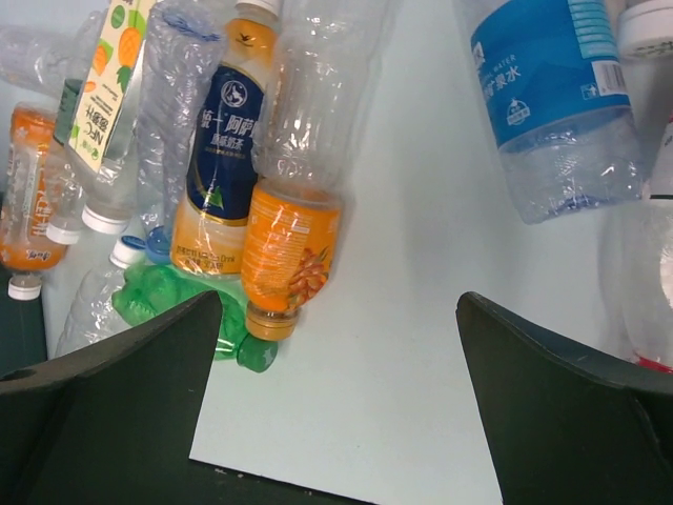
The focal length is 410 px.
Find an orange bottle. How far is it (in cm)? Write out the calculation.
Pixel: (28, 253)
Edge pixels: (33, 106), (33, 299)
Apparent size = 299 - 106 = 193 px
Actual size: about 22.1 cm
Depth = focal length * actual size / apparent size = 410 * 22.1 / 193 = 46.9 cm
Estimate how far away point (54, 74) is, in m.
0.388
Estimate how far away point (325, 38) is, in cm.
26.4
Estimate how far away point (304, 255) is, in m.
0.284
